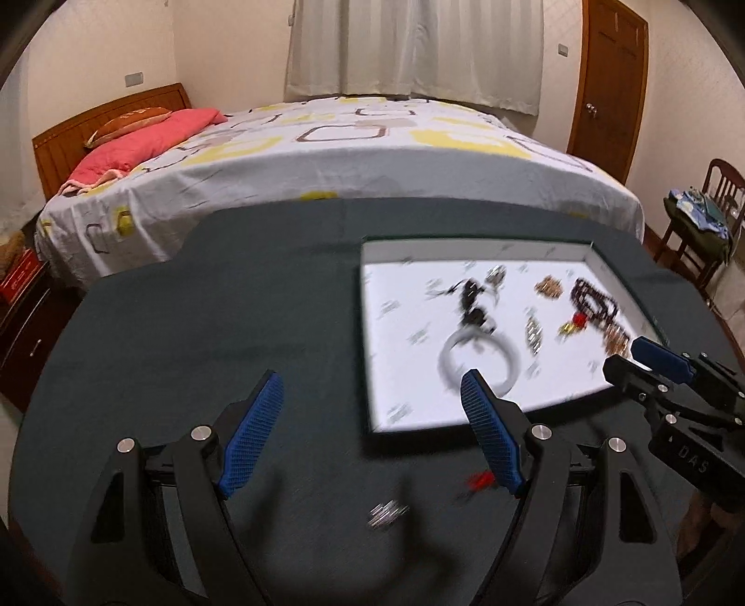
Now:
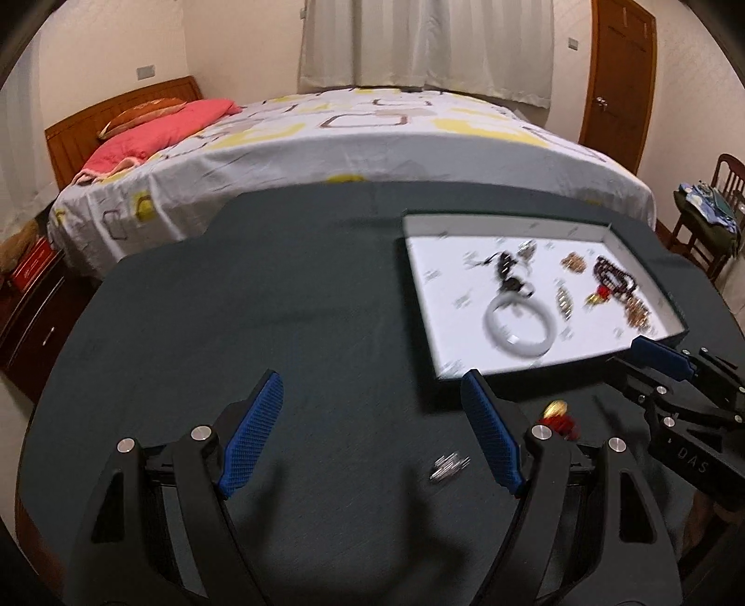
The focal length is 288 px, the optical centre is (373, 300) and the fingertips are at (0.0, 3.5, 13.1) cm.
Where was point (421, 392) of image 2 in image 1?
[363, 437]
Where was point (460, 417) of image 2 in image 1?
[403, 465]
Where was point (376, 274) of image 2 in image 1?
[331, 307]
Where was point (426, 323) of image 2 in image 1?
[370, 366]
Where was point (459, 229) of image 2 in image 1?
[424, 254]
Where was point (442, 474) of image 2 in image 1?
[377, 522]
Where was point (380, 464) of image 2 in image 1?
[323, 505]
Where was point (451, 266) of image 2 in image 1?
[411, 296]
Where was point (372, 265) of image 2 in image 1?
[327, 297]
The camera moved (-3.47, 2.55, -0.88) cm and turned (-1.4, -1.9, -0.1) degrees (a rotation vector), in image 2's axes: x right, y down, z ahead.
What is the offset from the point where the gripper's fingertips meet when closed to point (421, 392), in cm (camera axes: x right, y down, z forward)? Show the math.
Same point in image 1: (363, 437)
Lens distortion: small
Corrected for the turn = (363, 437) rotated by (1.4, 1.9, 0.1) degrees = (372, 428)
Disparity in x = 372 - 421 = -49 px
Pixels from centre = 372 - 373 = -1 px
Depth = (focal length * move right - pixels from centre * move ahead) / disparity = (288 * (-3.47) - (-1) * (-0.88)) / (-49) = (-999.36 - 0.88) / (-49) = -1000.24 / (-49) = 20.4 cm
Right of the camera: about 3.6 cm
Down from the camera: about 6.8 cm
Offset = (right, down, depth) - fingertips = (3.6, 6.8, 20.4) - (0.0, 3.5, 13.1) = (3.6, 3.3, 7.3) cm
Between the fingers? no
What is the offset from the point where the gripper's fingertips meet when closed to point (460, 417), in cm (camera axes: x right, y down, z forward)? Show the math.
Same point in image 1: (403, 465)
Lens distortion: too large to triangulate
Depth by eye: about 18.3 cm
Right of the camera: about 6.1 cm
Down from the camera: about 8.2 cm
Offset = (right, down, depth) - fingertips = (6.1, 8.2, 18.3) - (0.0, 3.5, 13.1) = (6.1, 4.7, 5.2) cm
Between the fingers? no
